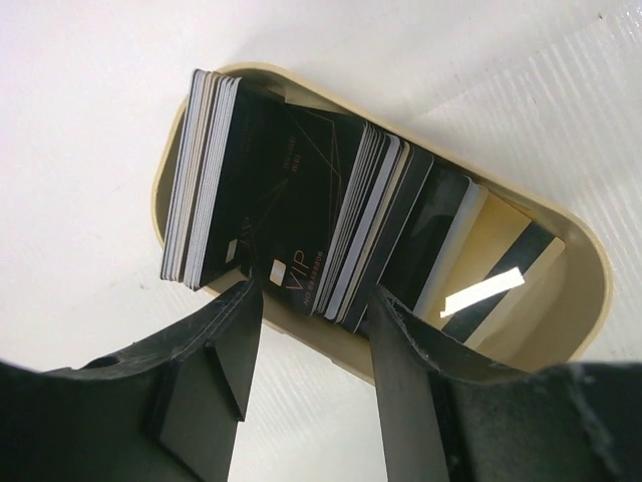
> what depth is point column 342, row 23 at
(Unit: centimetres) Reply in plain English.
Seen from the camera, point column 342, row 23 lies at a depth of 18.2 centimetres.
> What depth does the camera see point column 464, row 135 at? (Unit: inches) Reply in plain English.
Point column 464, row 135 has a depth from the camera of 7.1 inches.
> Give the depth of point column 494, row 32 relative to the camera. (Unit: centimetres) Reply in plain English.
The camera sees point column 494, row 32 at a depth of 16.9 centimetres.
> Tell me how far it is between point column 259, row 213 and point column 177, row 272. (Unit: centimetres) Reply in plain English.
In the real scene, point column 259, row 213 and point column 177, row 272 are separated by 4.4 centimetres, point to point.
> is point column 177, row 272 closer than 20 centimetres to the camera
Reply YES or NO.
YES
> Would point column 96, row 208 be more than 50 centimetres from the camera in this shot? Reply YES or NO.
NO
